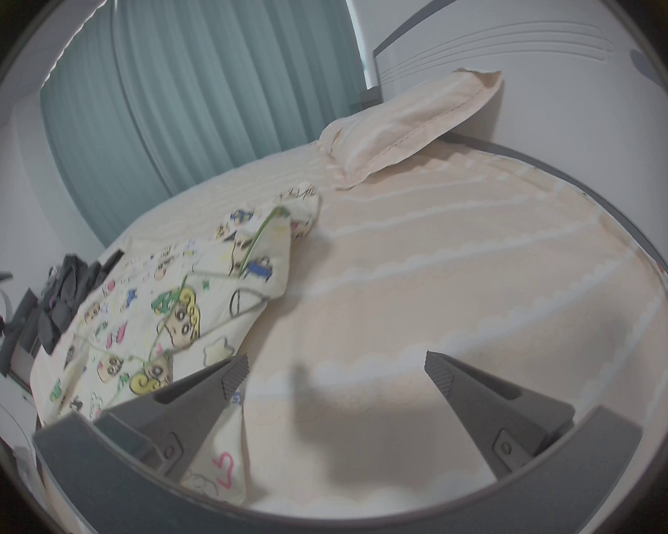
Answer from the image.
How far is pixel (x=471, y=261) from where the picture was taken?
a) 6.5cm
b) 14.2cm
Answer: b) 14.2cm
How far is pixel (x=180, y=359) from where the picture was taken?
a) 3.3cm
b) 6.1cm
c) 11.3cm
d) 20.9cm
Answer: c) 11.3cm
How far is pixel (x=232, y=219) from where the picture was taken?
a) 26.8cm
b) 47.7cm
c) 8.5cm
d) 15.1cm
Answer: a) 26.8cm
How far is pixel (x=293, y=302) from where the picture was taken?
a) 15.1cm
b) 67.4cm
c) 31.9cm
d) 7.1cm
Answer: a) 15.1cm
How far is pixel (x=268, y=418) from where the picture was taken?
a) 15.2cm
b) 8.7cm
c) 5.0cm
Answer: b) 8.7cm
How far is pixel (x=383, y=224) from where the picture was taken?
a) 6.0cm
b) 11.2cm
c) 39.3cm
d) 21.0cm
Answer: d) 21.0cm
